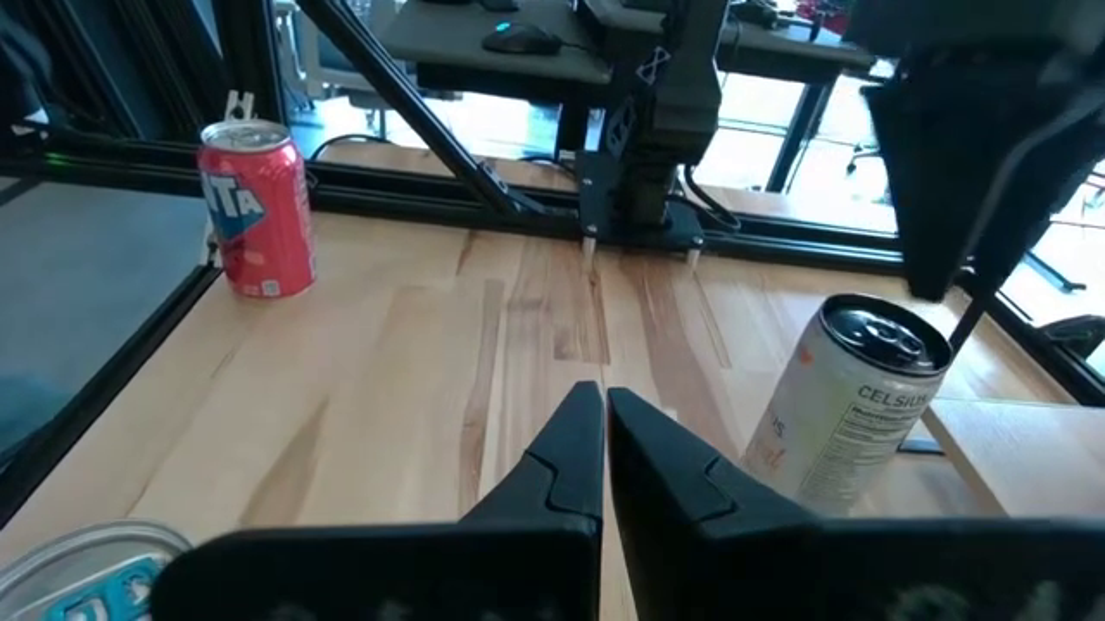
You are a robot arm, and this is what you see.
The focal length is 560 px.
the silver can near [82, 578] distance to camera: 0.136 m.
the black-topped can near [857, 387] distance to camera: 0.224 m.
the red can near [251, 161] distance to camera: 0.369 m.
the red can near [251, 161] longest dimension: 0.127 m.
